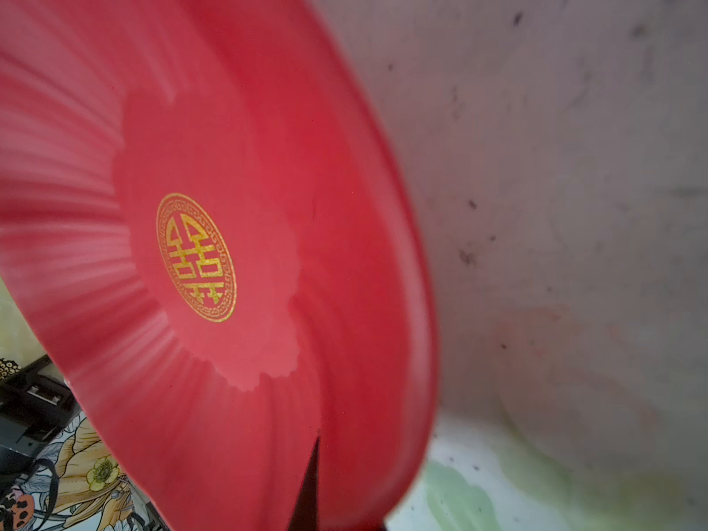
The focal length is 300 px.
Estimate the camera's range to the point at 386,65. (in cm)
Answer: Around 9.6 cm.
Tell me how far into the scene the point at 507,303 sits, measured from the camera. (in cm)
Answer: 8.6 cm from the camera.
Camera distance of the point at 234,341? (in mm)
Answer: Roughly 143 mm.
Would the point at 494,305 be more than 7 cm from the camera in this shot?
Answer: yes
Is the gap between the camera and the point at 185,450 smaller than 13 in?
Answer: yes
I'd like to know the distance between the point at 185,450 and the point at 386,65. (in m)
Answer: Estimated: 0.187 m.
